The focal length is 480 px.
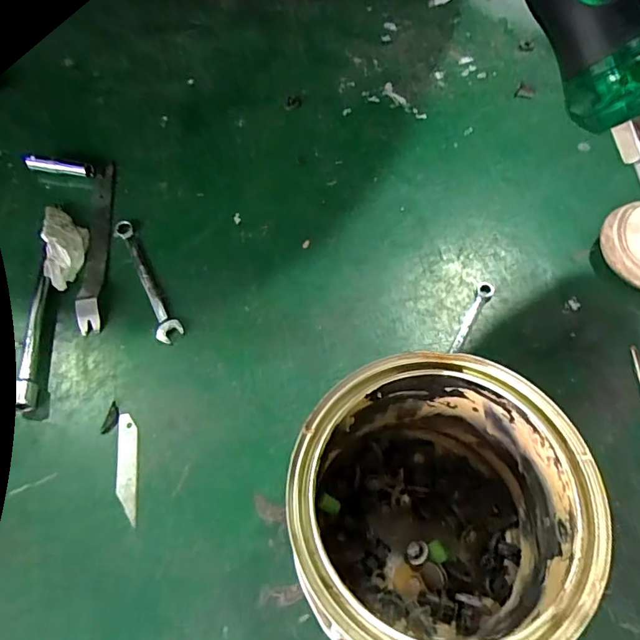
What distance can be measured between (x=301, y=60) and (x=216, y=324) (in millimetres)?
392

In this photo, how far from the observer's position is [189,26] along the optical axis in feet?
2.252

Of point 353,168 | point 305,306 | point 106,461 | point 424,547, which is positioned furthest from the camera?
point 353,168

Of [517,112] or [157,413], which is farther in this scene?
[517,112]

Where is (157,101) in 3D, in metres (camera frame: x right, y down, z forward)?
(-0.207, -0.280, 0.615)

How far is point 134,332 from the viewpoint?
0.475 m

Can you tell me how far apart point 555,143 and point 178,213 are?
0.439m

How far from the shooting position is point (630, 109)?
136mm

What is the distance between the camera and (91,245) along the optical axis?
530 millimetres

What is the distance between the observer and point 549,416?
265 mm

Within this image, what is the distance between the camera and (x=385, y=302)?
478 mm

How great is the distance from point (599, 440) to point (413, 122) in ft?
1.336

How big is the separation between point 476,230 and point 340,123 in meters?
0.222

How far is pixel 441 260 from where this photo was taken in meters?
0.499

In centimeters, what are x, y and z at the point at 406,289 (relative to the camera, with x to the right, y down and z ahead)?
(8.7, -3.1, 48.3)

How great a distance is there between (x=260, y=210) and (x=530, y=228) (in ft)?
0.951

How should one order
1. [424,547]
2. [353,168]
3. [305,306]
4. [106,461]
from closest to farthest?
[424,547], [106,461], [305,306], [353,168]

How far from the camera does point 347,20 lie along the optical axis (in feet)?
2.202

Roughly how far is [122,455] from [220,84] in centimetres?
48.4

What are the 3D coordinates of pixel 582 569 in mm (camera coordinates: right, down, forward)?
(125, 119, 229)

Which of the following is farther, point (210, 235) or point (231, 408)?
point (210, 235)

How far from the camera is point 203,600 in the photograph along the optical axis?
36.4 cm

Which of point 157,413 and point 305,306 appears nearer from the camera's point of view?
point 157,413
